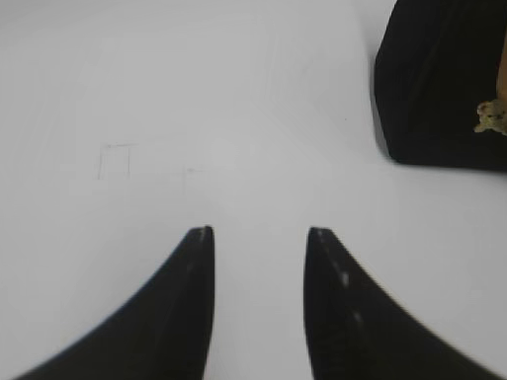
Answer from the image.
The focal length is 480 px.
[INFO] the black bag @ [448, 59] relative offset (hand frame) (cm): right by 11.4; up by 1.2; forward by 19.0
